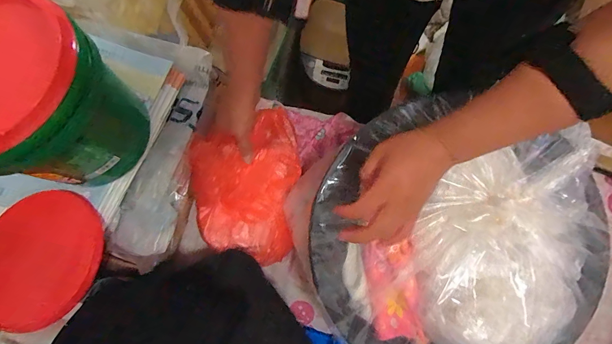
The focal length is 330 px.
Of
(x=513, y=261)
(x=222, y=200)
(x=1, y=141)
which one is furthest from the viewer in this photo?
(x=222, y=200)

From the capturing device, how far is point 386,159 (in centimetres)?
34.0

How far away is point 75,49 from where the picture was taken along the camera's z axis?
320mm

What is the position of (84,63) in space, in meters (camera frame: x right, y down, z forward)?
(-0.227, -0.111, 0.333)

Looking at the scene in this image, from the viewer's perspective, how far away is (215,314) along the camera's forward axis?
481 mm

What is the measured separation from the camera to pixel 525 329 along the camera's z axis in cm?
37.6

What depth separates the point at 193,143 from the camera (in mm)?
511

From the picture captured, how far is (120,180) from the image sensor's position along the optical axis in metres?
0.479

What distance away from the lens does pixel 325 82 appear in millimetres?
987

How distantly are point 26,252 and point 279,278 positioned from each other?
39.3 cm

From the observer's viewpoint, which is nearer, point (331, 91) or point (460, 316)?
point (460, 316)

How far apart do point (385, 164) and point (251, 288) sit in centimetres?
29.9

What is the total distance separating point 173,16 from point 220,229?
14.73 inches

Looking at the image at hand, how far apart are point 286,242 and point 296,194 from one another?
0.084 m

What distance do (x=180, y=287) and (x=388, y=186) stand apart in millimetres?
353

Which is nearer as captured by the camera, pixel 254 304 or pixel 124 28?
pixel 254 304

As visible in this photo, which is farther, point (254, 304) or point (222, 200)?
point (222, 200)

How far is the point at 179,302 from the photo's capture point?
480 mm

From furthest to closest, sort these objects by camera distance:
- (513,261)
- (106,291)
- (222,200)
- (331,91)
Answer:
(331,91), (222,200), (106,291), (513,261)

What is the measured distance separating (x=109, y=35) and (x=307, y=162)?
0.414 metres

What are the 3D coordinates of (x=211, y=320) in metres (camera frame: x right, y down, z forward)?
(-0.139, 0.217, 0.476)

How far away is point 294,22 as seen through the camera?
416mm

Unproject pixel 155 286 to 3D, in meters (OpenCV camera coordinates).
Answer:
(-0.222, 0.170, 0.480)
